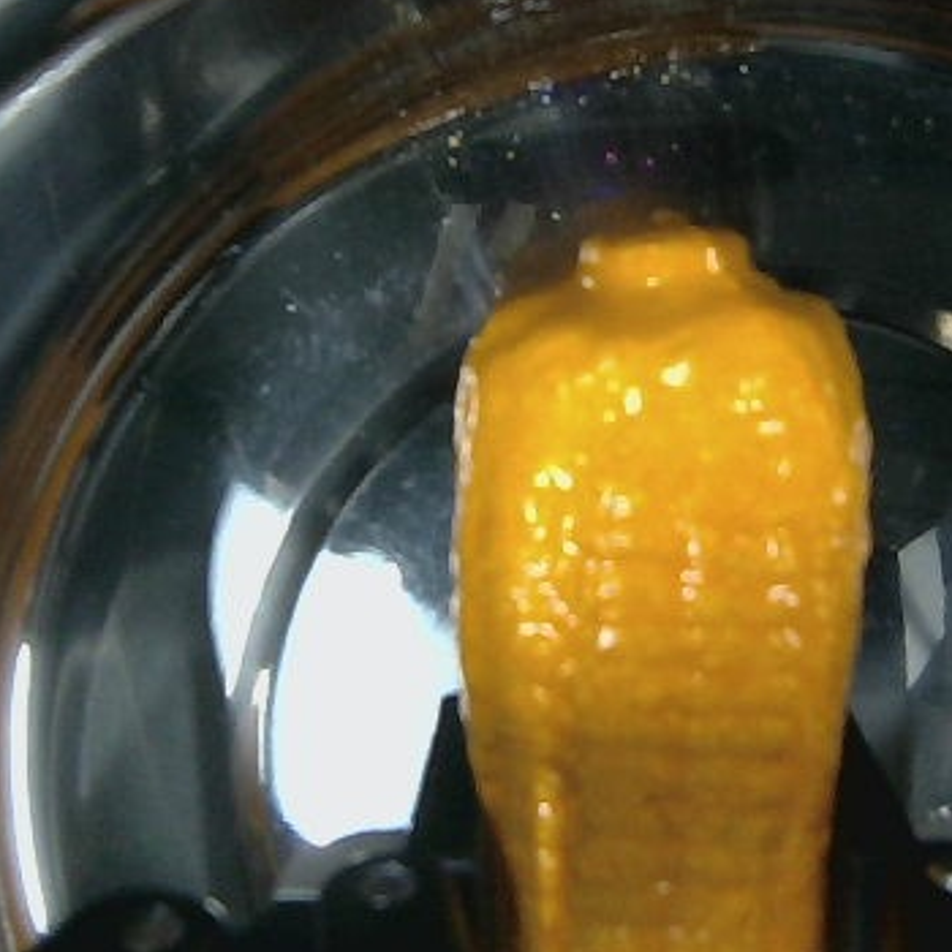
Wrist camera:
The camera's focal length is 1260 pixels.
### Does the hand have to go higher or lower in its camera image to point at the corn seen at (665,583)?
Up.

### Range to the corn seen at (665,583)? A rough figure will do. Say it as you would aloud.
One hundred twenty-three millimetres.

